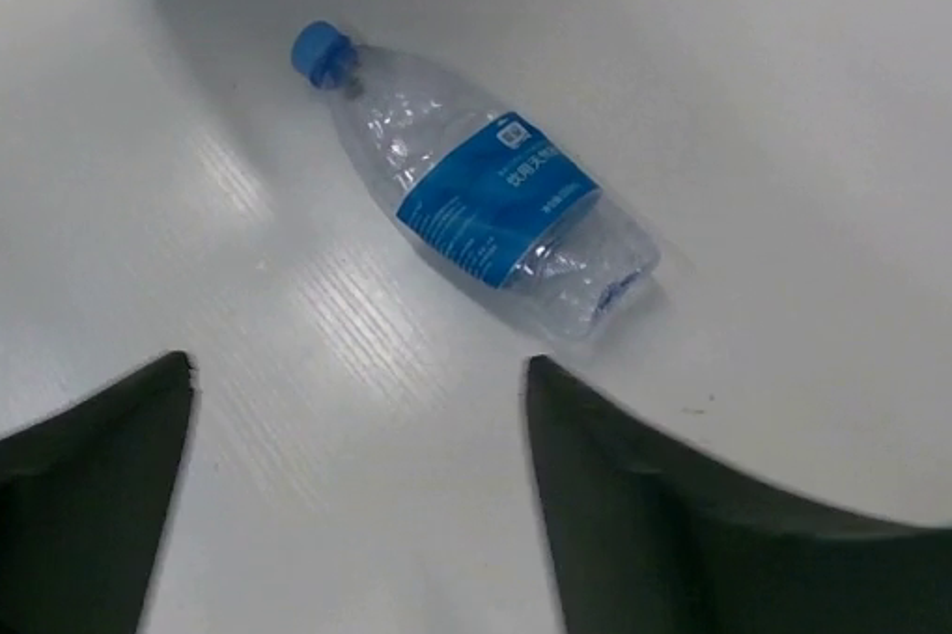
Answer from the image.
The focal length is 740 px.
The overall length of the bottle at <465, 174> works out to 0.22 metres.
The image puts the bottle at <465, 174> at a depth of 0.35 metres.
